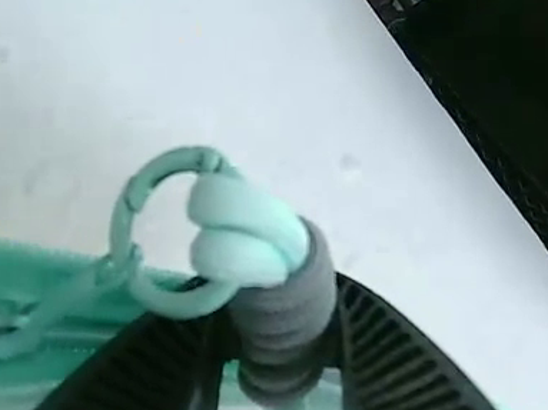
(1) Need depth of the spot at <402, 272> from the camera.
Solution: approx. 38.6 cm
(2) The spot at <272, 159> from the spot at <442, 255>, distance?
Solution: approx. 12.5 cm
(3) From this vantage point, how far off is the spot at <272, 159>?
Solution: approx. 37.7 cm
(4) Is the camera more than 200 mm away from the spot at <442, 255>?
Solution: yes
